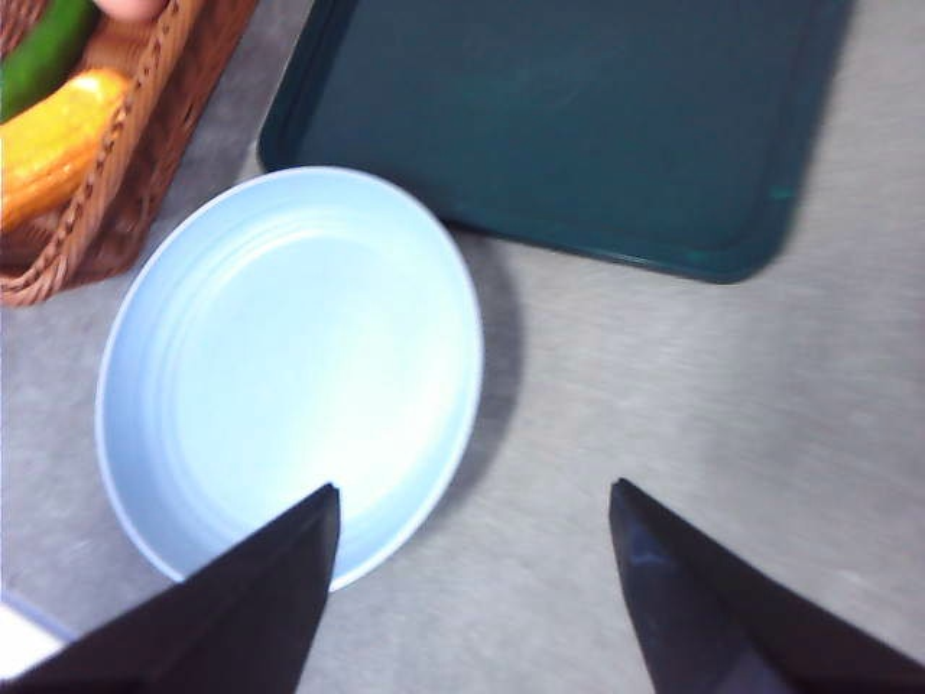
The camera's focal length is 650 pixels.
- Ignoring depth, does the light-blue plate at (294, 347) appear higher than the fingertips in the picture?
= yes
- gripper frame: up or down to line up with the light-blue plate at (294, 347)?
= down
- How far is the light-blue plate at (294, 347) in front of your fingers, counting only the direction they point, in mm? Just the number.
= 200
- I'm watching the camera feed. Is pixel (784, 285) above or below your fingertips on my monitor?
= above
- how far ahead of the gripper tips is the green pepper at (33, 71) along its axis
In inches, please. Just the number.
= 11.8
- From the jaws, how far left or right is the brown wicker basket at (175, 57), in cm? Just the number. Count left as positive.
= +14.3
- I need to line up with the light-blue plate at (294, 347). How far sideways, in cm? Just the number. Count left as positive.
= +9.1
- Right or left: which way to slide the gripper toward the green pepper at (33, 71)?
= left
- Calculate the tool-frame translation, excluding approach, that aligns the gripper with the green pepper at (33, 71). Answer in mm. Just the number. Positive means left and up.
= [+252, +83]
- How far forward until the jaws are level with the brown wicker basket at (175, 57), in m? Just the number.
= 0.238
